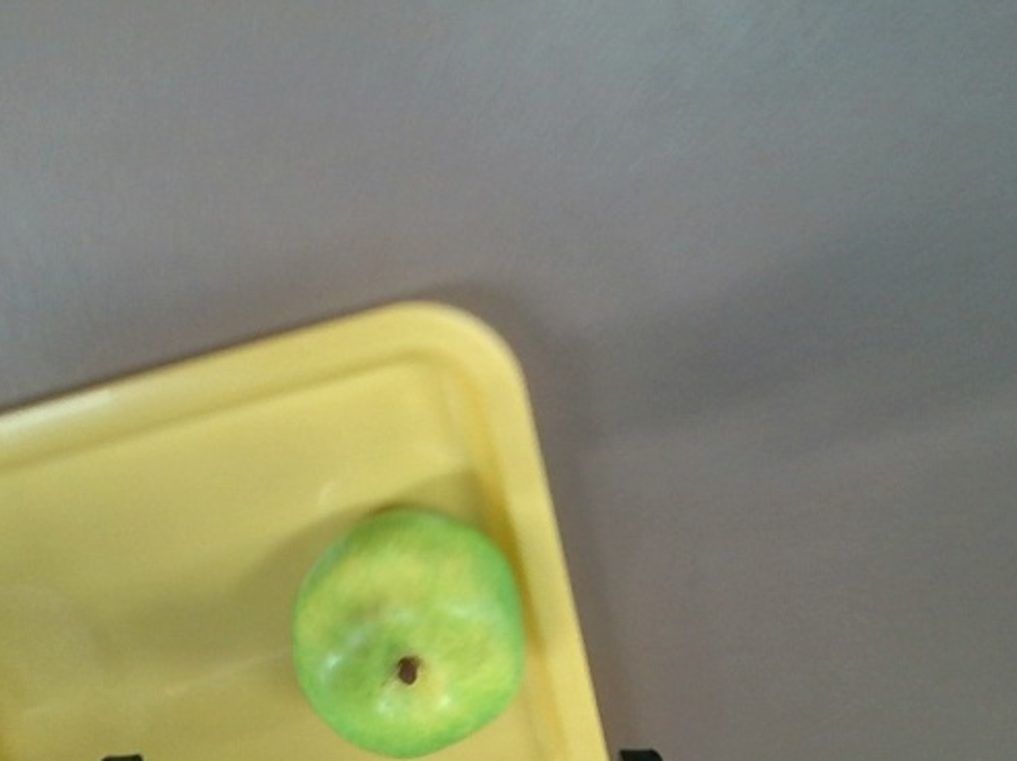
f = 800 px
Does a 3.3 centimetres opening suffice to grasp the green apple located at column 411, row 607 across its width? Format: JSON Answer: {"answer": false}
